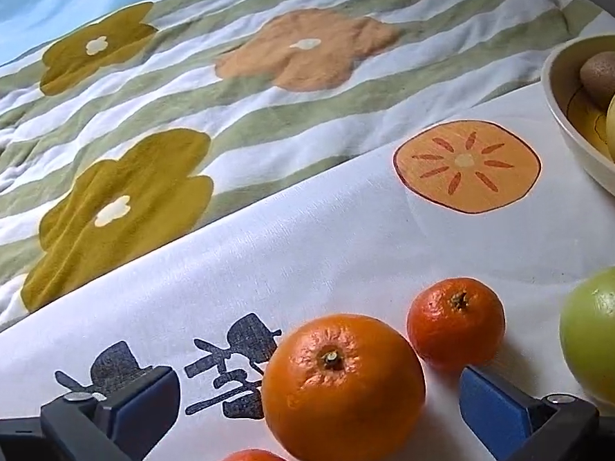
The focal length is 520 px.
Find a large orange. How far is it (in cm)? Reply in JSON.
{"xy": [341, 389], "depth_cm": 16.6}
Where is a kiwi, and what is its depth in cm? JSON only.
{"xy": [606, 71], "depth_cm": 27.1}
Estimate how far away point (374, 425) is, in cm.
16.9
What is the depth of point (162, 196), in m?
0.578
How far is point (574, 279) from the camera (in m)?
0.223
